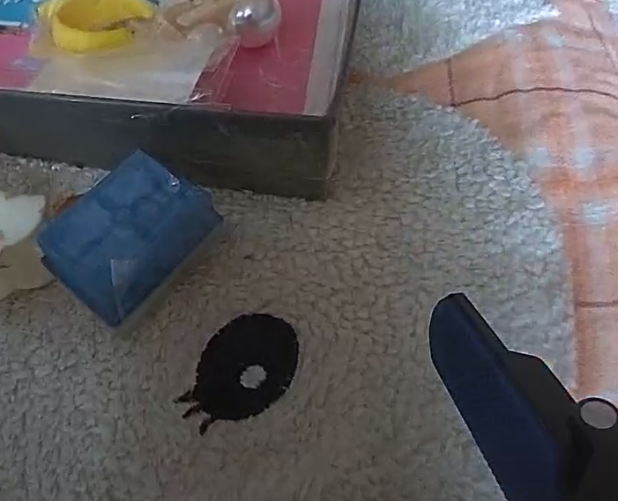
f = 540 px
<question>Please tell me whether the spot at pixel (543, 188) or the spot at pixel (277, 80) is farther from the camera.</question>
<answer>the spot at pixel (277, 80)</answer>
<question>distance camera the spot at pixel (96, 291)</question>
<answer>12.8 cm</answer>
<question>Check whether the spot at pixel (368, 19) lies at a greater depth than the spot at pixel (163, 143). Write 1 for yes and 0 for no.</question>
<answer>1</answer>
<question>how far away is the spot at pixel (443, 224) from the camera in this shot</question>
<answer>15.8 cm</answer>
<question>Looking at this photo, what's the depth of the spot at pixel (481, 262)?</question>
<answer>15.1 cm</answer>
